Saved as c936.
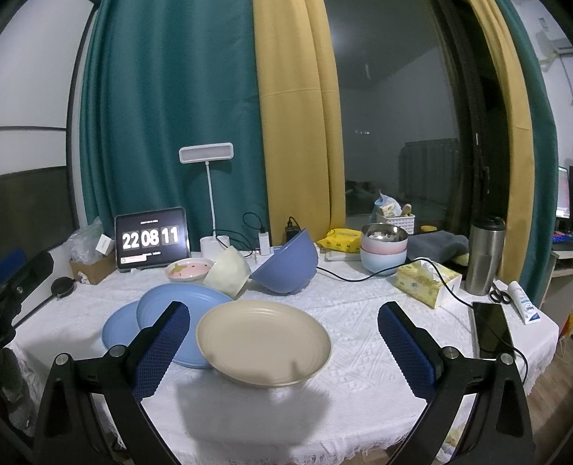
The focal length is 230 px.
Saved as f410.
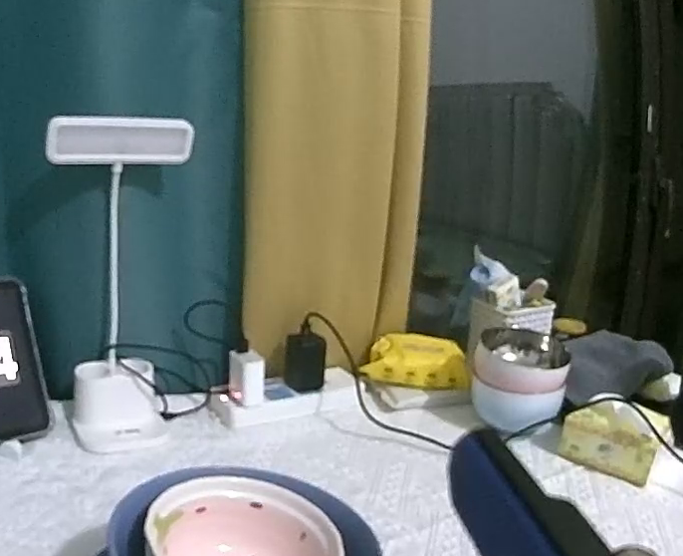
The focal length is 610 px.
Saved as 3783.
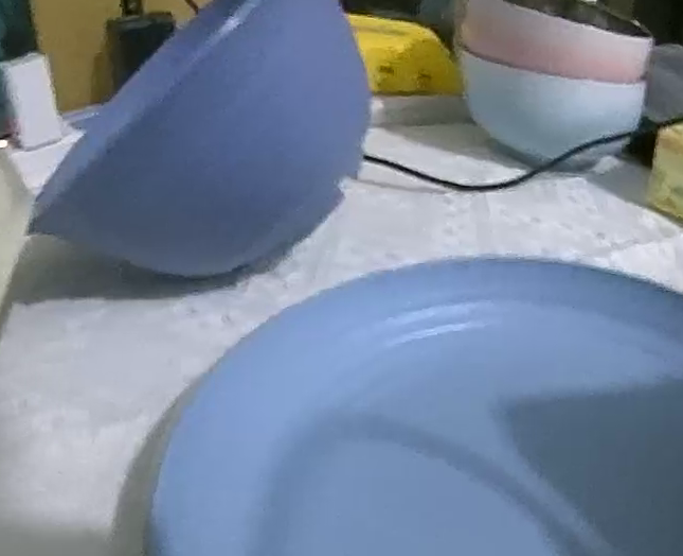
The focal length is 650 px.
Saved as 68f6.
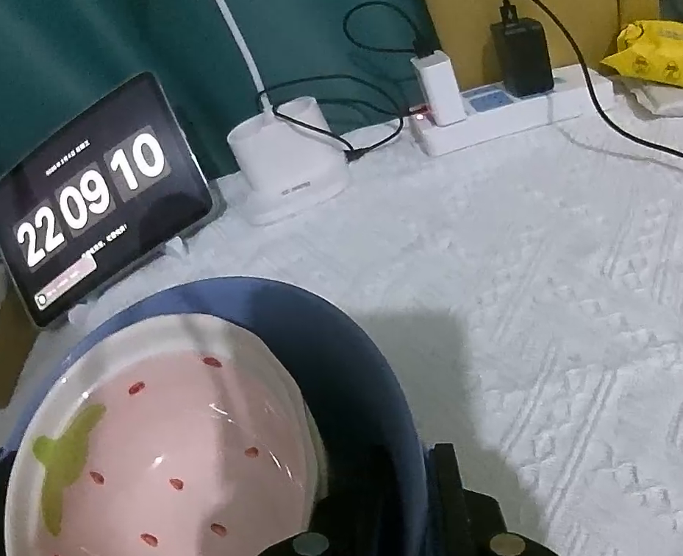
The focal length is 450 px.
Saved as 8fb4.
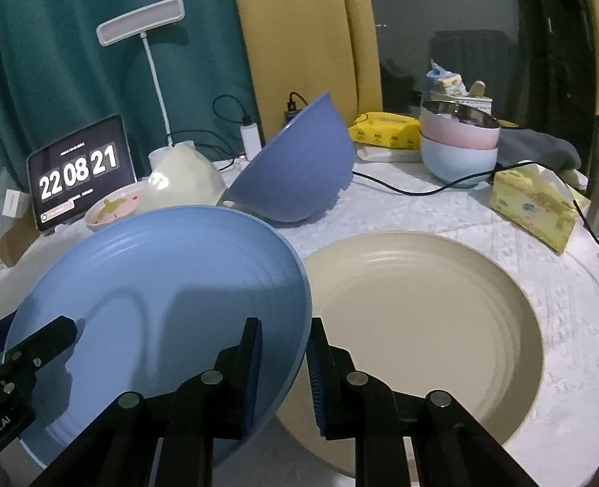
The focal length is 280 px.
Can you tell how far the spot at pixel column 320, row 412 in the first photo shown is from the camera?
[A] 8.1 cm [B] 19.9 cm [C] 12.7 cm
B
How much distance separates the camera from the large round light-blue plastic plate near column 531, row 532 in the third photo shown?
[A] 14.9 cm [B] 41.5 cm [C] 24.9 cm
A
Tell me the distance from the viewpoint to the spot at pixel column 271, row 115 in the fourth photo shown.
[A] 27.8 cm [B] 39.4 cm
B
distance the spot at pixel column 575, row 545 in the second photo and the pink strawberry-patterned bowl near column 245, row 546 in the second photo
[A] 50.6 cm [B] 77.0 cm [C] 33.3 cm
C
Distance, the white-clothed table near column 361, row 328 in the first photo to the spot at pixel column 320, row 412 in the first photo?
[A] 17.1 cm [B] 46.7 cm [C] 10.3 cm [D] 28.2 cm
A
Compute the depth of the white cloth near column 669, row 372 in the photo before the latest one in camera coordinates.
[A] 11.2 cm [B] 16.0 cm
B
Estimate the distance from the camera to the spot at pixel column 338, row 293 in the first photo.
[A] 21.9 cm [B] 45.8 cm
B
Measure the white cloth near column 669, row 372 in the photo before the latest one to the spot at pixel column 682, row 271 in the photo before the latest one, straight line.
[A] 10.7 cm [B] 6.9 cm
B
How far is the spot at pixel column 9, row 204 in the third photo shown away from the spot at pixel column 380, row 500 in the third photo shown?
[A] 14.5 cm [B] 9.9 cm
A
